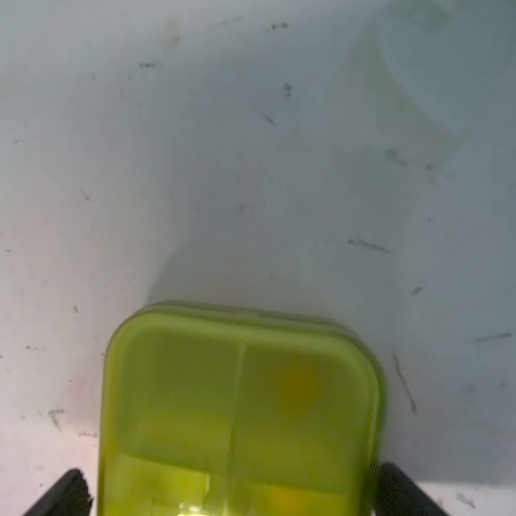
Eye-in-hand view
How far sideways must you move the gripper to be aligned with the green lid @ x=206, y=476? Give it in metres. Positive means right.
-0.004

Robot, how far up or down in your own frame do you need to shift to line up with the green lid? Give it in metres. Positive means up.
0.009

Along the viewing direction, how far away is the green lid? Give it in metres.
0.086

